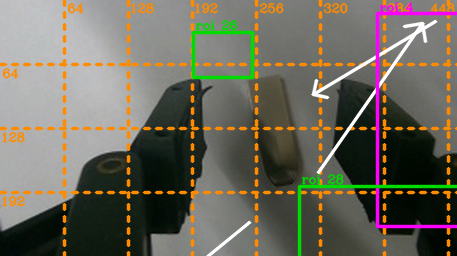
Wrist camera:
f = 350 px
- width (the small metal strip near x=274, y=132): 0.5 inches
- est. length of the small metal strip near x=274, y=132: 1.6 inches
